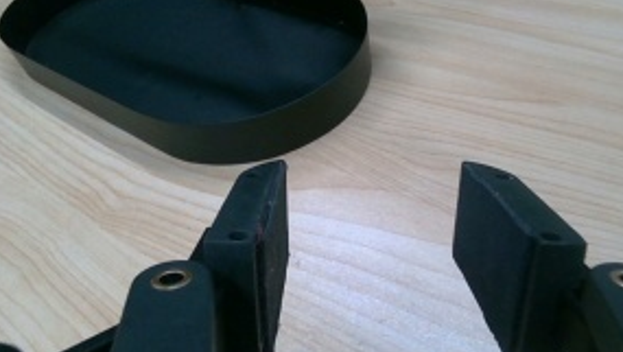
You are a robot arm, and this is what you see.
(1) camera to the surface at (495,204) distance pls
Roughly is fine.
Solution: 86 mm
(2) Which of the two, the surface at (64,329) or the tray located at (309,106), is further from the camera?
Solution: the tray located at (309,106)
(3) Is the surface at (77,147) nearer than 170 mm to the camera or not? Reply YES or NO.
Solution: NO
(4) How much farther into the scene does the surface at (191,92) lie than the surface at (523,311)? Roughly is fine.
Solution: 226 mm
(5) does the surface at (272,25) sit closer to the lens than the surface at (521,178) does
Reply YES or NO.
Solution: NO
